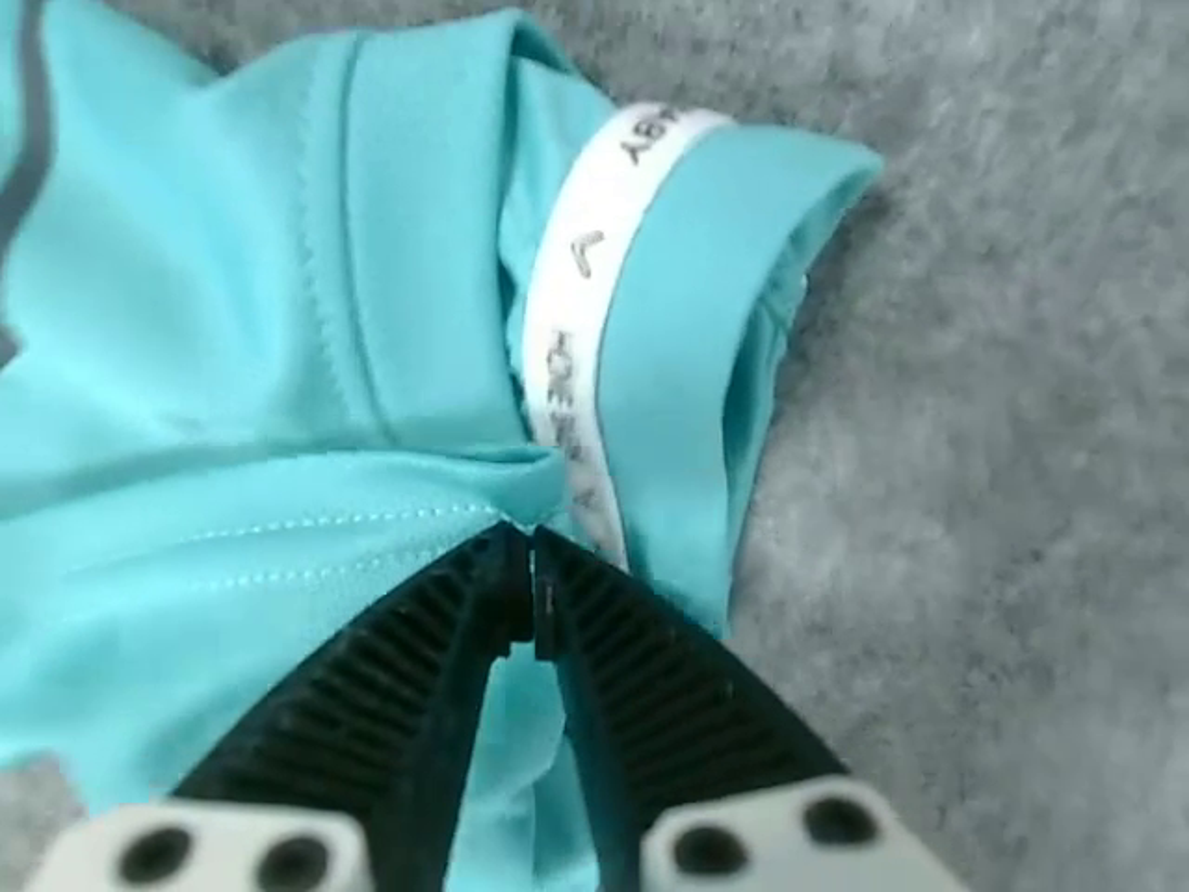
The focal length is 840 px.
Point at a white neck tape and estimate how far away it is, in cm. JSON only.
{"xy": [586, 316], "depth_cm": 12.5}
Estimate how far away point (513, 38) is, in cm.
12.2
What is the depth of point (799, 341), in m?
0.141
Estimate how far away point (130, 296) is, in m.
0.132
